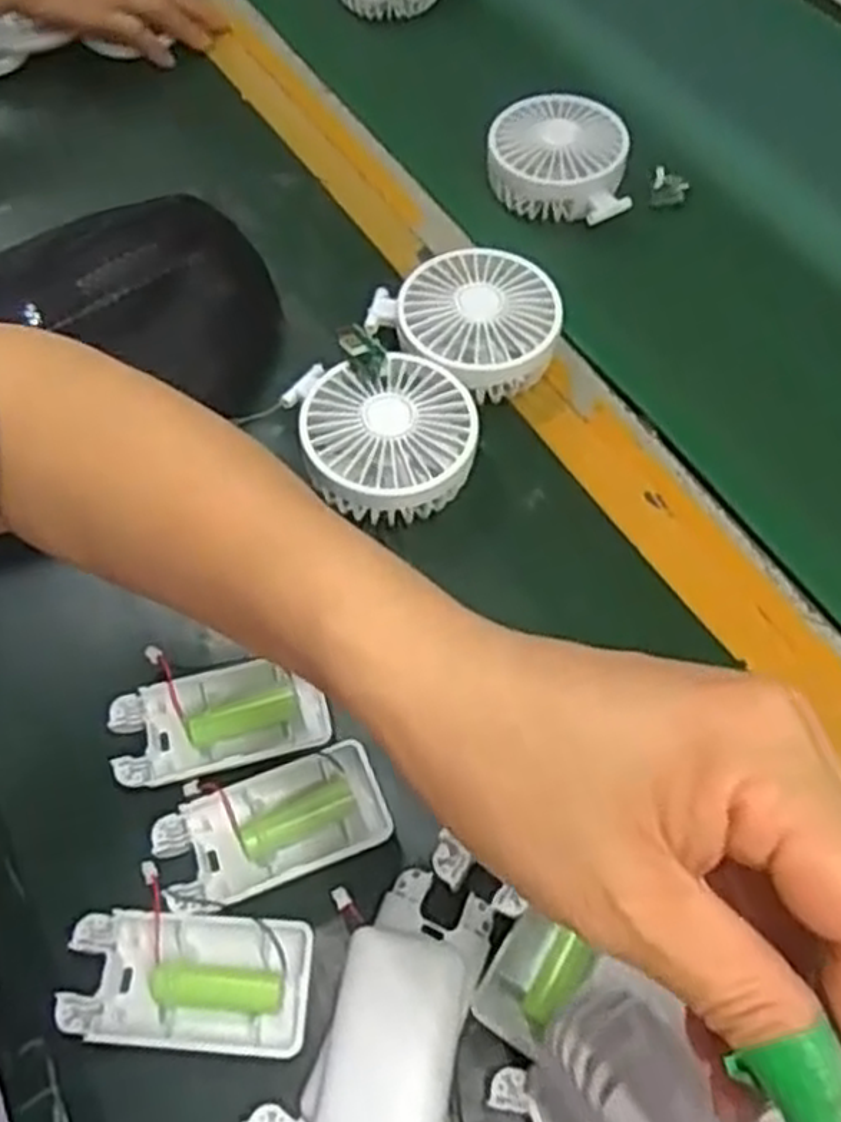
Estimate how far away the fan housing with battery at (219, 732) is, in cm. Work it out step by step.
Edges: (110, 763), (328, 706)
Actual size: about 10.3 cm
Size in pixels = sqrt((328 - 110)^2 + (763 - 706)^2) = 225 px
Focal length: about 980 px
Depth = focal length * actual size / size in pixels = 980 * 10.3 / 225 = 44.9 cm
